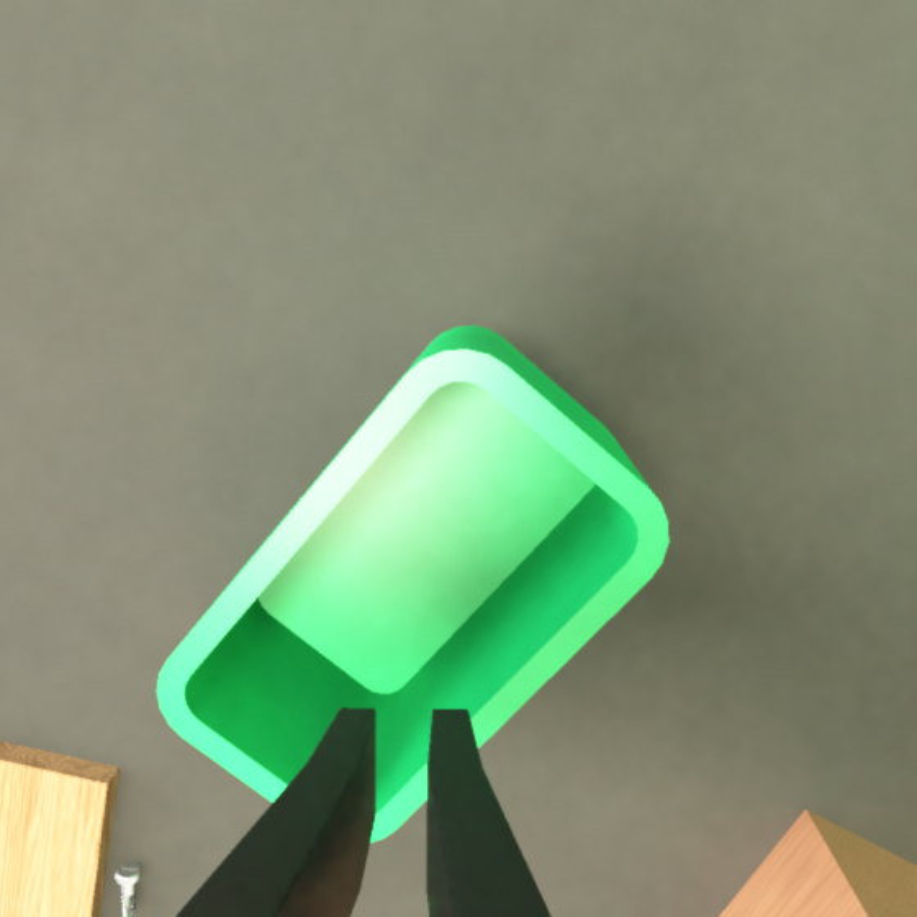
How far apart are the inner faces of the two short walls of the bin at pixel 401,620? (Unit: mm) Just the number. 119
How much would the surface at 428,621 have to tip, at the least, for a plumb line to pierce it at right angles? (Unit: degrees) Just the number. 0
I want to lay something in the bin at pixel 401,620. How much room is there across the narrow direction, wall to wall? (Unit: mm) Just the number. 64
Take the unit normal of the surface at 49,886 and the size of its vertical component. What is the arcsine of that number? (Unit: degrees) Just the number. 90
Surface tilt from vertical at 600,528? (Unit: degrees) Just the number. 0
